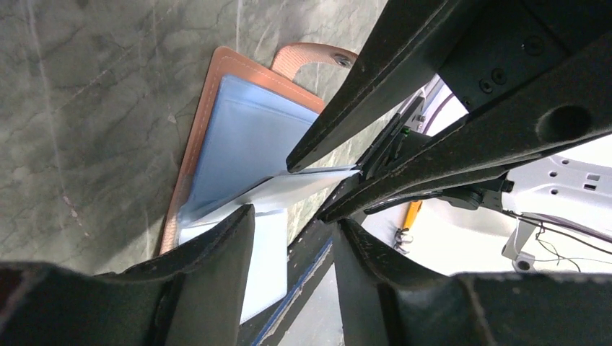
Operator: Which one is closer to the lens, the surface at (x=499, y=16) or the surface at (x=258, y=155), in this image? Reply in plain English.
Robot: Between the surface at (x=499, y=16) and the surface at (x=258, y=155), the one more in the foreground is the surface at (x=499, y=16).
Operator: Where along the depth axis is the surface at (x=452, y=109), counting from the camera? Reply in plain English.
Robot: From where the picture was taken, the surface at (x=452, y=109) is about 606 mm away.
Operator: I want the depth gap: how far behind the surface at (x=384, y=45) is the surface at (x=156, y=47)? Reply in plain English.
Robot: The distance from the camera to the surface at (x=156, y=47) exceeds that to the surface at (x=384, y=45) by 22 mm.
